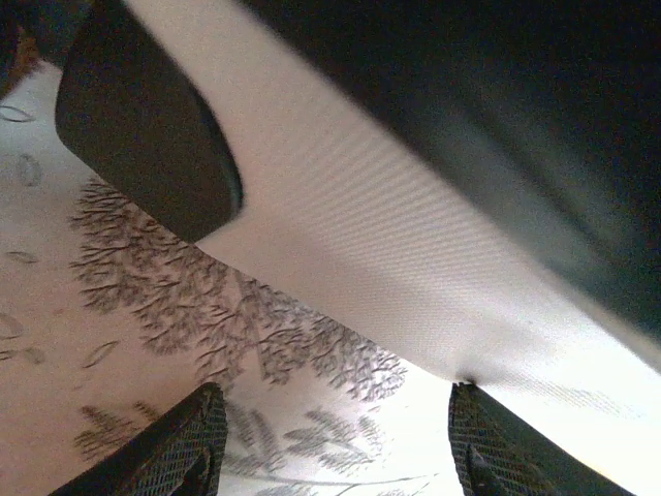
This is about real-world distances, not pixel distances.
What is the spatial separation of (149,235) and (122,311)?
0.060ft

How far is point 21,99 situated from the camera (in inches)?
3.31

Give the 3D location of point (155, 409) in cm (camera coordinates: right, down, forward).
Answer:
(-4.0, 3.7, 9.0)

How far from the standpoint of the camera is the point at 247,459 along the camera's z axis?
0.328 feet

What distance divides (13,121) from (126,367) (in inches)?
2.24

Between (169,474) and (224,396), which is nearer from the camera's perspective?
(169,474)

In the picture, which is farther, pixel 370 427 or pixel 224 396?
pixel 370 427

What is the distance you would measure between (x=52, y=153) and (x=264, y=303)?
0.059 m

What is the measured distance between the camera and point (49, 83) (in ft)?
0.286

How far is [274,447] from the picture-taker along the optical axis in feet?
0.341

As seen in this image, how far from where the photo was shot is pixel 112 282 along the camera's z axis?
0.089 meters

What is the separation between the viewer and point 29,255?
0.082 metres

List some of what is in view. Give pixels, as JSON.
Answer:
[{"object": "black wheel", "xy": [145, 134]}]

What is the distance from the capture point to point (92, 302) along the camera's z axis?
0.087 meters

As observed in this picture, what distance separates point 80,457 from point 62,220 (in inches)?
1.94

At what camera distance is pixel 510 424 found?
63 mm

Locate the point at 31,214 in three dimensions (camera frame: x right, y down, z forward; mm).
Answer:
(-62, -7, 83)

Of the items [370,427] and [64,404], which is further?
[370,427]
